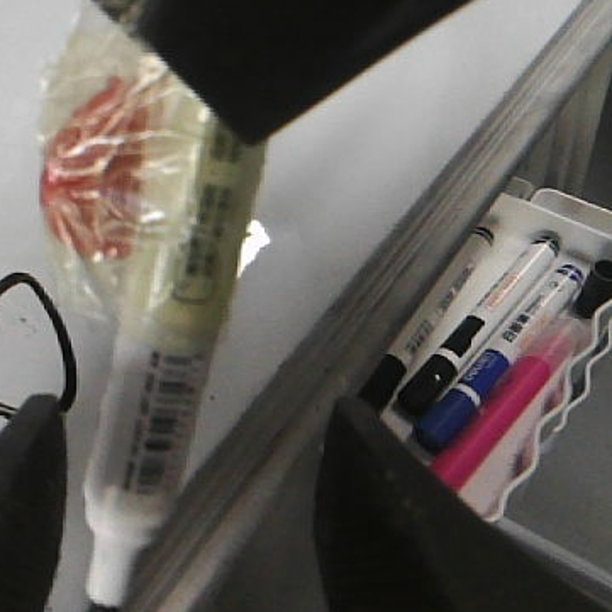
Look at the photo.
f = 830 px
Give the along-axis distance from the fingertip plane to the pen at (506, 294). (Unit: cm) Tell me briefly.
Still 32.2 cm.
how much to nudge the hand left or right for the pen at (506, 294)
(Unit: cm) Tell me briefly.
Estimate: 17.9 cm to the right.
